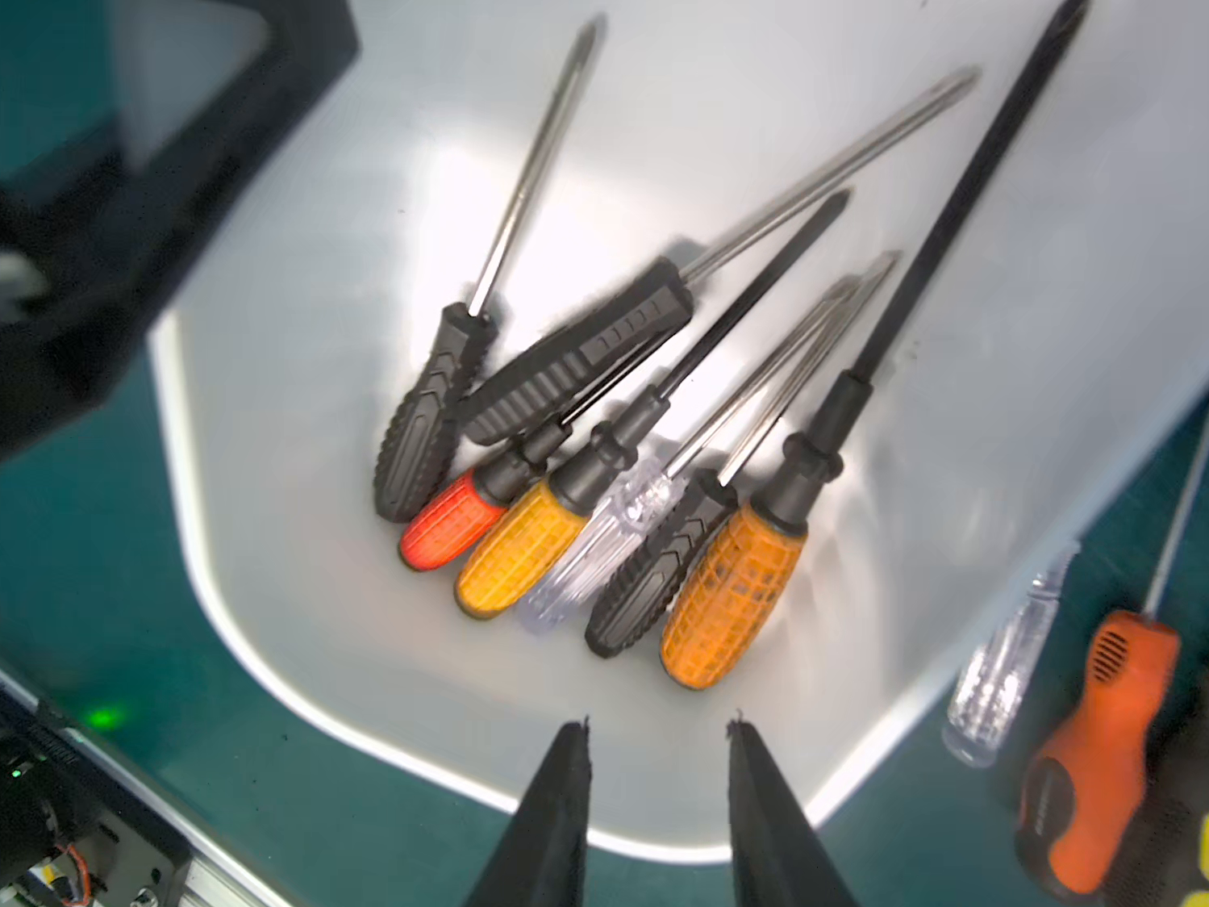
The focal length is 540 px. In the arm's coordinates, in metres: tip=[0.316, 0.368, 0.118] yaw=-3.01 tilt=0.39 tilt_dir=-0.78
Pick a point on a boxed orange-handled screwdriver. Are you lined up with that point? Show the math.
Boxed orange-handled screwdriver: at (735, 594)
Going straight down, the gripper lands at: (716, 620)
Gap right in the image ≈ 0.005 m
Gap up in the image ≈ 0.008 m
Image right, in the arm's axes = (cos(yaw), sin(yaw)) = (cos(-3.01), sin(-3.01)) = (-0.991, -0.131)
Image up, in the arm's axes = (-sin(yaw), cos(yaw)) = (0.131, -0.991)
Move = gap right × image right + gap up × image up = 0.005 × (-0.991, -0.131) + 0.008 × (0.131, -0.991) = (-0.004, -0.009) m
Target = tip + move = (0.316, 0.368) + (-0.004, -0.009) = (0.312, 0.359) m
Length of the move = √((-0.004)² + (-0.009)²) = 0.010 m
Lined up (within 0.02 m)? 0.010 < 0.02, so yes
